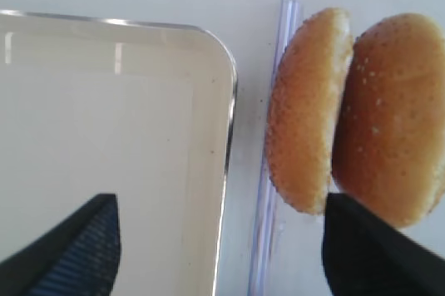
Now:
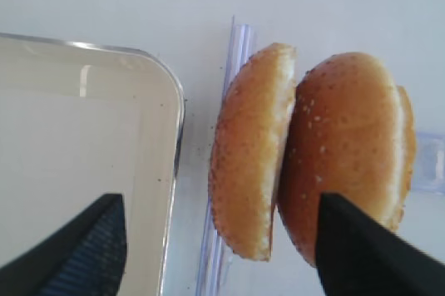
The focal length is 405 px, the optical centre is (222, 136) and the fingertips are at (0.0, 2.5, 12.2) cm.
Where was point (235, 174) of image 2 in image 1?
[295, 125]
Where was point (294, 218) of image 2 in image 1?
[349, 172]
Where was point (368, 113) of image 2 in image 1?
[422, 64]
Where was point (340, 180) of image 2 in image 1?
[397, 129]
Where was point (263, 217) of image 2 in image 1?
[324, 164]
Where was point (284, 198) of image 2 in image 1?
[338, 155]
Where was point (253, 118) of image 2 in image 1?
[312, 71]
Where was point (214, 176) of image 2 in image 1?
[273, 131]
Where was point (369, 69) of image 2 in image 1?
[422, 25]
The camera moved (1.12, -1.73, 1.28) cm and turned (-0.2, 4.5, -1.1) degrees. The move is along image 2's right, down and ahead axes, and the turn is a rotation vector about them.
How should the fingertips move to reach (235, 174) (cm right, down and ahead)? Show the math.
Match in image 1: (295, 125)
Lens distortion: small
With the camera's turn undone = (295, 125) rotated by (0.2, -4.5, 1.1) degrees = (263, 125)
Parallax in y = 125 - 174 = -49 px
Pixels from centre = 125 - 136 = -11 px
Depth = (focal length × move down - pixels from centre × move ahead) / parallax = (405 × (-1.73) - (-11) × 1.28) / (-49) = (-700.65 - (-14.08)) / (-49) = -686.57 / (-49) = 14.0 cm
Right of the camera = (x - centre x) × depth / focal length = (235 - 222) × 14.0 / 405 = 0.4 cm
Down from the camera = (y - centre y) × depth / focal length = (174 - 136) × 14.0 / 405 = 1.3 cm
From the fingertips = (right, down, depth) - fingertips = (0.4, 1.3, 14.0) - (0.0, 2.5, 12.2) = (0.4, -1.2, 1.8) cm
Would the fingertips close on that exact spot? no
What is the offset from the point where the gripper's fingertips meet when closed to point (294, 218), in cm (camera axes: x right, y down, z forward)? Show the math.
Match in image 1: (349, 172)
Lens distortion: small
With the camera's turn undone = (349, 172) rotated by (0.2, -4.5, 1.1) degrees = (314, 172)
Parallax in y = 172 - 218 = -46 px
Pixels from centre = 172 - 136 = 36 px
Depth = (focal length × move down - pixels from centre × move ahead) / parallax = (405 × (-1.73) - 36 × 1.28) / (-46) = (-700.65 - 46.08) / (-46) = -746.73 / (-46) = 16.2 cm
Right of the camera = (x - centre x) × depth / focal length = (294 - 222) × 16.2 / 405 = 2.9 cm
Down from the camera = (y - centre y) × depth / focal length = (218 - 136) × 16.2 / 405 = 3.3 cm
From the fingertips = (right, down, depth) - fingertips = (2.9, 3.3, 16.2) - (0.0, 2.5, 12.2) = (2.9, 0.8, 4.0) cm
Would the fingertips close on that exact spot? no
